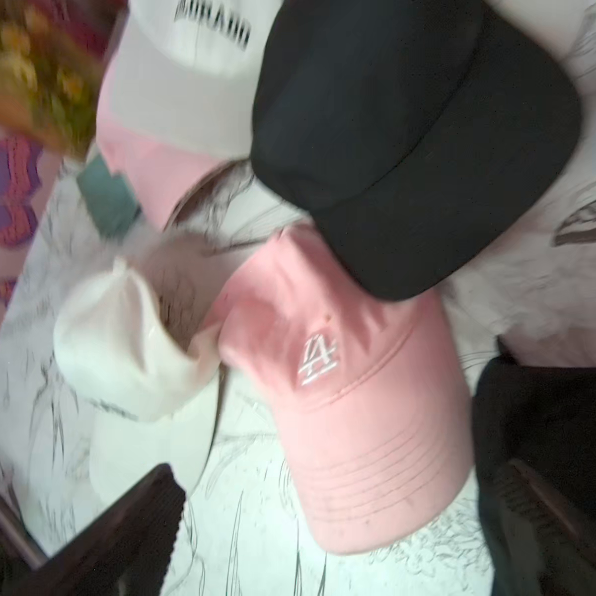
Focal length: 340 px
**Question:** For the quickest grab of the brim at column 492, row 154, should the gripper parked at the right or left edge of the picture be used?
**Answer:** right

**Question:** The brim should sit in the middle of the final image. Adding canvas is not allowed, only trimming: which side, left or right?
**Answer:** left

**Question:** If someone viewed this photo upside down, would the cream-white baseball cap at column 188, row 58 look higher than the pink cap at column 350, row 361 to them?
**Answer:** no

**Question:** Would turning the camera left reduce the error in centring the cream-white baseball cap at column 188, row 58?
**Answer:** yes

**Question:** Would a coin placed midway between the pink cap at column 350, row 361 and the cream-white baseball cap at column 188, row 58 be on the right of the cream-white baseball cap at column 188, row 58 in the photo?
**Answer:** yes

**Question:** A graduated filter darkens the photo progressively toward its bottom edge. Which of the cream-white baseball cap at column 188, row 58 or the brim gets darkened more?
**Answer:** the brim

